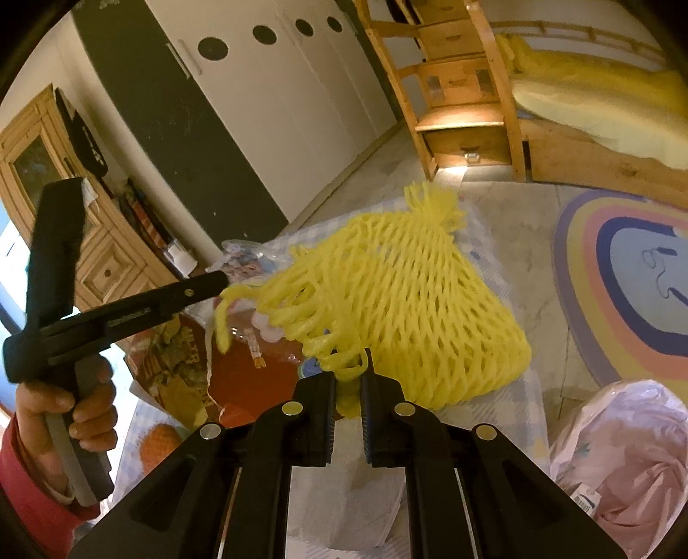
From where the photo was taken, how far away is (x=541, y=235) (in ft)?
2.21

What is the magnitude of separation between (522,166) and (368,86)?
147.1 centimetres

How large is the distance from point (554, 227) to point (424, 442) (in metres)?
0.94

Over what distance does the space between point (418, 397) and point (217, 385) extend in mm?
119

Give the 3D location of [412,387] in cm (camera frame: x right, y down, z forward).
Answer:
(3.0, 4.4, 11.7)

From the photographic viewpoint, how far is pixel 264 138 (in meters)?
1.10

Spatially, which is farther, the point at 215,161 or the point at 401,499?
the point at 215,161

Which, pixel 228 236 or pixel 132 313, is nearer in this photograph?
pixel 132 313

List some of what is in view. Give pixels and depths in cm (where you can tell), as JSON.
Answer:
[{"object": "pink plastic bag", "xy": [624, 456]}, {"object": "yellow foam fruit net", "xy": [396, 296]}, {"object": "rainbow rug", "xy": [637, 275]}, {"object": "torn red snack bag", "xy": [241, 379], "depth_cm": 15.3}]

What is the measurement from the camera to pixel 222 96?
86.2 cm

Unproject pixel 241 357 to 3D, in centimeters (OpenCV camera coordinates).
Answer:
(-7.2, 4.4, 16.8)

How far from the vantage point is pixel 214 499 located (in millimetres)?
47

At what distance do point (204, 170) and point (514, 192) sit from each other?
1.28 m

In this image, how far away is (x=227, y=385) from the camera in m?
0.15

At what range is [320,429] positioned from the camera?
0.07 metres

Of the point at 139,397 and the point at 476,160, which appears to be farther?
the point at 476,160

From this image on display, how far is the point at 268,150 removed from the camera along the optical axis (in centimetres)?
113.6

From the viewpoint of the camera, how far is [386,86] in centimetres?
179.1
